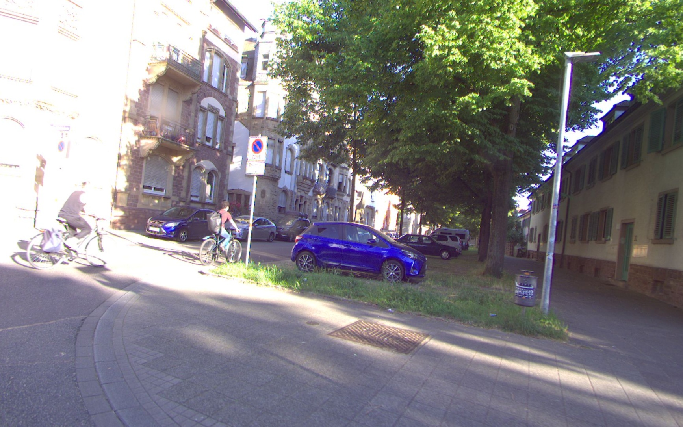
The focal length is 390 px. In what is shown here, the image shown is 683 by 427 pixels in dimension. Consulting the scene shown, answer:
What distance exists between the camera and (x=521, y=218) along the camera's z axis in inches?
2887

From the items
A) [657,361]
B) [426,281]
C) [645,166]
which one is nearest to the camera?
[657,361]

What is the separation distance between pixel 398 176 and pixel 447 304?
10330mm

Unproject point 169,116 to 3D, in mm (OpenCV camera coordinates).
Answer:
(-9266, -4999, 20972)

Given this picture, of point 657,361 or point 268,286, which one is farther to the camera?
point 268,286

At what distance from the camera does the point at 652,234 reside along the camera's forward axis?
42.5 feet

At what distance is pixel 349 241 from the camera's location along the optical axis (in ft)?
35.1

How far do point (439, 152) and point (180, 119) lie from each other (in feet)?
53.7

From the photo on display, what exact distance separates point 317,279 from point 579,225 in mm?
19605

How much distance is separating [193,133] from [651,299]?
2082 cm

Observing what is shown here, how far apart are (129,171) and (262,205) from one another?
43.8 feet

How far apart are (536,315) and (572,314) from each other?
1953mm

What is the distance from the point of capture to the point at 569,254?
2359 centimetres

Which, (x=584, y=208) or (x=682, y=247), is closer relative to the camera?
(x=682, y=247)

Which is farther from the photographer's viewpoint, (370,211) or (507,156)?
(370,211)

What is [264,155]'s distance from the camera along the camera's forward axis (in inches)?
389

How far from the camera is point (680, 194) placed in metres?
11.4

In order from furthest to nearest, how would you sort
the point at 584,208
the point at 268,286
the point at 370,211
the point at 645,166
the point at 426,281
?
1. the point at 370,211
2. the point at 584,208
3. the point at 645,166
4. the point at 426,281
5. the point at 268,286

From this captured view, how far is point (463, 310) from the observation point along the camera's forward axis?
7068mm

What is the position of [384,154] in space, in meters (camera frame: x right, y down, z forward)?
(1.43, -1.90, 13.20)

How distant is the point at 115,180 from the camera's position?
18183mm

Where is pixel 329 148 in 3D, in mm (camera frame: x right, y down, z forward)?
(-597, -3026, 19002)

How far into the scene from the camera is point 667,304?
35.9ft
